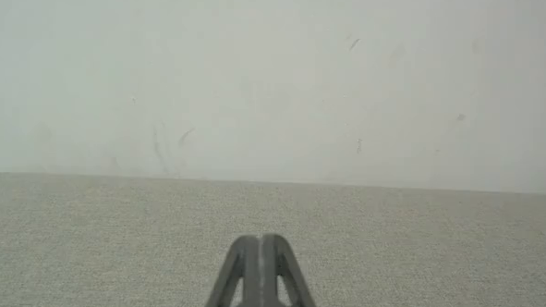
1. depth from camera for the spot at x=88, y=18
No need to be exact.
Maybe 54cm.
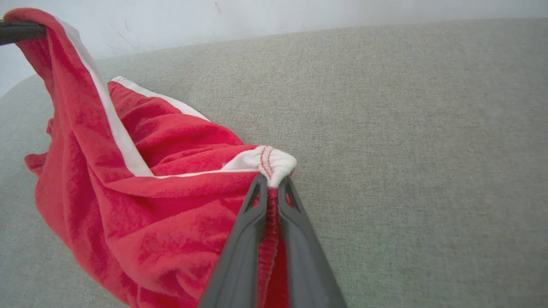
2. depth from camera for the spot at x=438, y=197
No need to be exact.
Maybe 14cm.
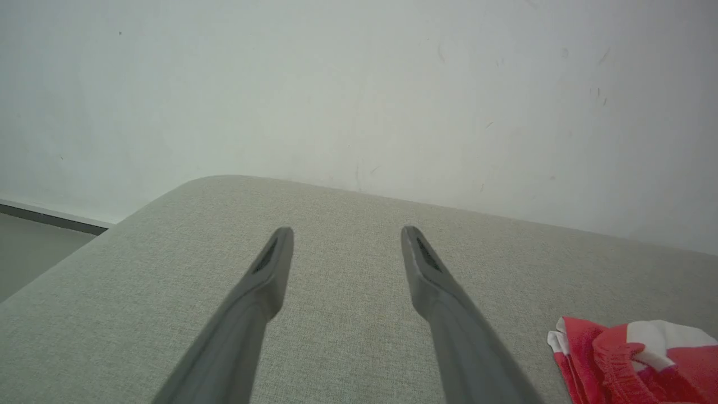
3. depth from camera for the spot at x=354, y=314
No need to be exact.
Maybe 24cm.
